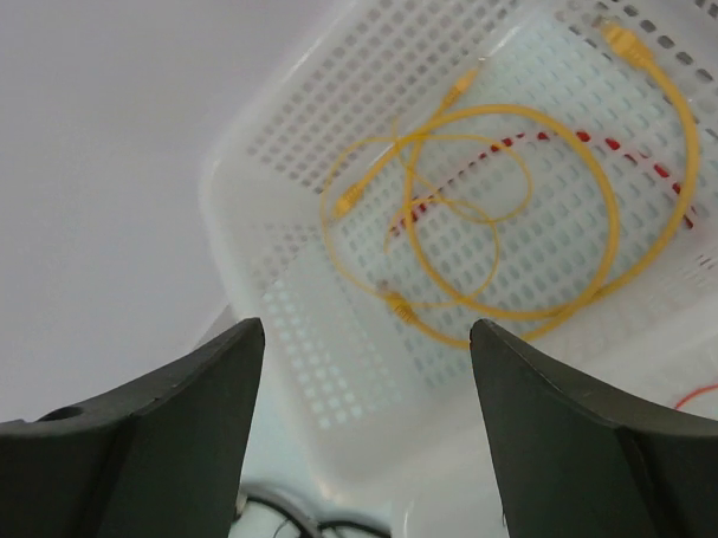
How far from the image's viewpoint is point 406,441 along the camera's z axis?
26.8cm

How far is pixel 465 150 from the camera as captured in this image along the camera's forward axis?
335mm

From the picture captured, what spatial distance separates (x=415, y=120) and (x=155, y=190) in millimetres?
198

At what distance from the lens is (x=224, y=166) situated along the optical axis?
1.102 feet

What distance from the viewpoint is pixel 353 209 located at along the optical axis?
1.266 feet

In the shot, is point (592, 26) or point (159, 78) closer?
point (159, 78)

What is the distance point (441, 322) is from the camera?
332 mm

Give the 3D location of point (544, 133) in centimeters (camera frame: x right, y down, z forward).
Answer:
(12.4, -9.1, 30.6)

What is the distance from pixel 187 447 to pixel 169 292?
358mm

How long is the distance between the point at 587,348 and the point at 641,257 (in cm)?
6.4

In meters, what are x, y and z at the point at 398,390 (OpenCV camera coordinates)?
(0.028, 0.088, 0.331)

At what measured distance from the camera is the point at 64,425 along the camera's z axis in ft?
0.223

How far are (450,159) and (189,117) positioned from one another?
18.1 cm

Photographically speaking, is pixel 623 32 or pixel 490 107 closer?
pixel 623 32

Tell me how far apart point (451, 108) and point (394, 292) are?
14.3cm

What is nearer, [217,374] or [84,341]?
[217,374]

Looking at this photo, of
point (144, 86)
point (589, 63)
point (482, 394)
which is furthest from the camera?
point (589, 63)

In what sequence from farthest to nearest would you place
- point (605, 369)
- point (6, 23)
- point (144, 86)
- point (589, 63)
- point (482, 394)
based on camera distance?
point (589, 63) > point (144, 86) > point (6, 23) > point (605, 369) > point (482, 394)

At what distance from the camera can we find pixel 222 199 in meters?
0.339

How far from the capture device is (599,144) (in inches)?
11.27

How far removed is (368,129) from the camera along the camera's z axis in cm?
36.0

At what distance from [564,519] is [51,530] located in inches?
3.03

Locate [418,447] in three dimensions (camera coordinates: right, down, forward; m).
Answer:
(0.031, 0.093, 0.238)
